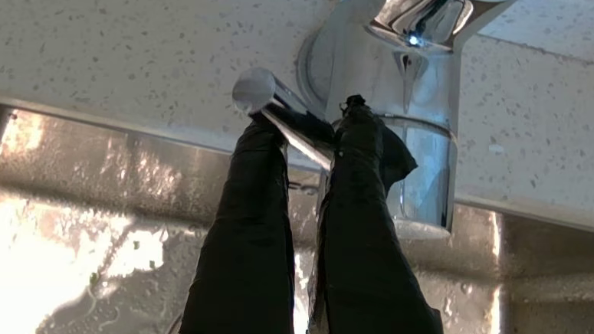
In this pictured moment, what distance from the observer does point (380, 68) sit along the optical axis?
15.5 centimetres

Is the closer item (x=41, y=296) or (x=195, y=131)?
(x=195, y=131)

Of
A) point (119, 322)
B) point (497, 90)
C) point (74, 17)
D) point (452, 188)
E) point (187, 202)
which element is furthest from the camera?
point (119, 322)

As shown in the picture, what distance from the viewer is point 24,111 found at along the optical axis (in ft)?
0.70

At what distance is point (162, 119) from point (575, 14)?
193 millimetres

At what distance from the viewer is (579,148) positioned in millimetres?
261

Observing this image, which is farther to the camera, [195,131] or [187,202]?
[187,202]

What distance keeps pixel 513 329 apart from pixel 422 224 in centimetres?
34.2

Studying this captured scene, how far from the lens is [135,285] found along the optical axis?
0.39 meters

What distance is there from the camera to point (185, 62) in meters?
0.23

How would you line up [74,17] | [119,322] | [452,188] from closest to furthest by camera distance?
[452,188], [74,17], [119,322]

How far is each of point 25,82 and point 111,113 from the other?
0.04 meters

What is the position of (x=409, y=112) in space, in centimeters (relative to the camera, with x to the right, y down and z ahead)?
(3.4, -1.6, 15.5)

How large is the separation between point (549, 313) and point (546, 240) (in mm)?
148

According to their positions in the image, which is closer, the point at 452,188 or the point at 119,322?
the point at 452,188

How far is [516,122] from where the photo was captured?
0.839ft

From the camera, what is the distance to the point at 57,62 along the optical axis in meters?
0.21

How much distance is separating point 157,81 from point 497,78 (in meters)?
0.17

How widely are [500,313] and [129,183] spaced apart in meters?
0.34

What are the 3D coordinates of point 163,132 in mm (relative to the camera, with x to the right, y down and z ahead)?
(-59, -15, 219)

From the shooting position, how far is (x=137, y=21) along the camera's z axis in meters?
0.22

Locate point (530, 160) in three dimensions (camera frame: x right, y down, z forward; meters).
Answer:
(0.112, -0.003, 0.254)

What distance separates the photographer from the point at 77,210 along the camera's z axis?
39.0cm
